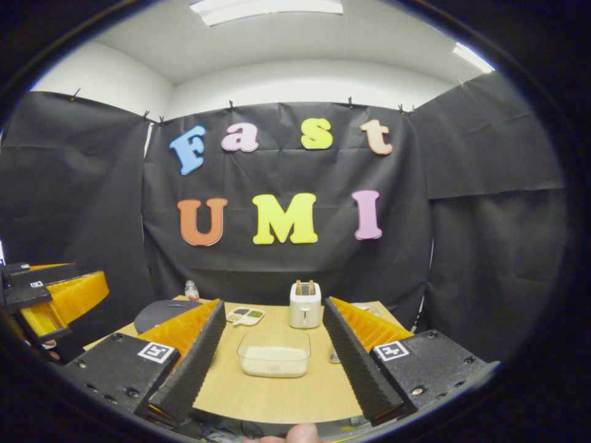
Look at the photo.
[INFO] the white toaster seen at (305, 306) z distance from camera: 68 cm
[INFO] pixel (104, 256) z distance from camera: 74 cm
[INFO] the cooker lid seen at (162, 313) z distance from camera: 42 cm
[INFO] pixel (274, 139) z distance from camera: 110 cm
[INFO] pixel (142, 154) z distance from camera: 96 cm
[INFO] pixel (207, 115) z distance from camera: 108 cm
